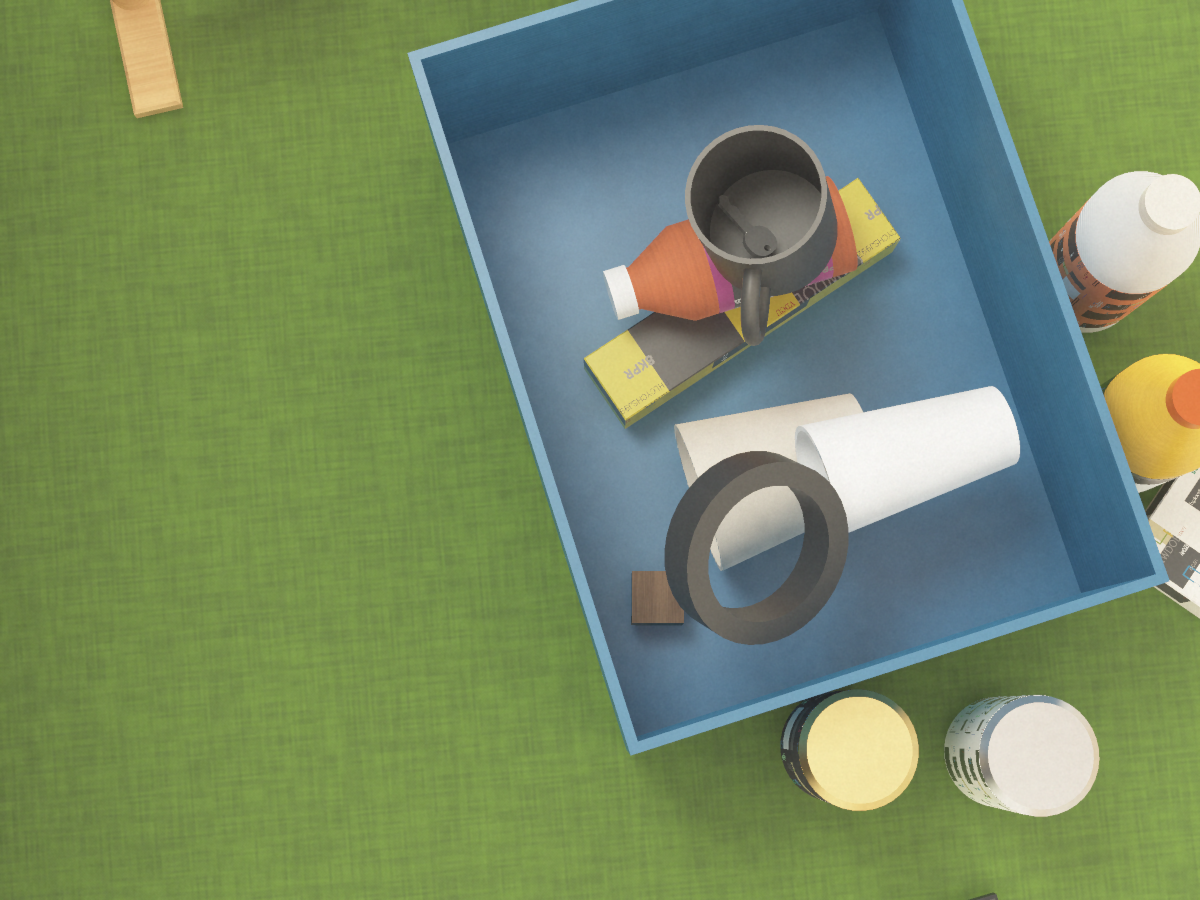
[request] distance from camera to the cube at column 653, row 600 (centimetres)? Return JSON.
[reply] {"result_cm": 119.8}
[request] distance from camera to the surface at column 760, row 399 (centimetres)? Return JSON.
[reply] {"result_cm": 124.5}
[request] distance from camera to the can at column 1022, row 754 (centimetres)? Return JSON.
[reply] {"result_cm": 109.9}
